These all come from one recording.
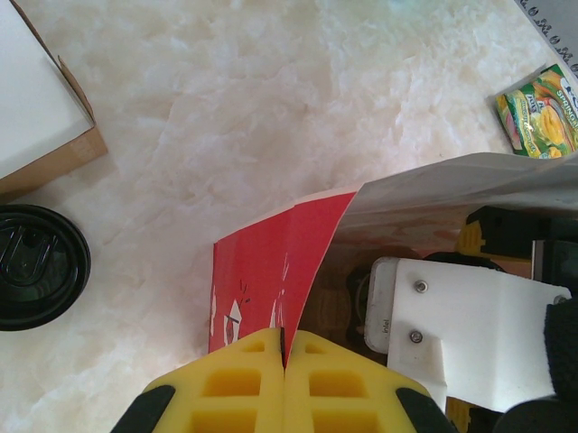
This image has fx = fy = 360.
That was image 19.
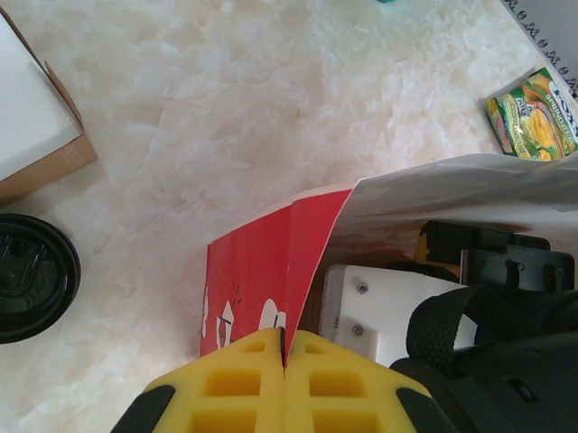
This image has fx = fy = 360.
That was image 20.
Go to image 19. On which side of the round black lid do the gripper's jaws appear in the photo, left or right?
Right
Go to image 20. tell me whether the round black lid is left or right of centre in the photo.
Left
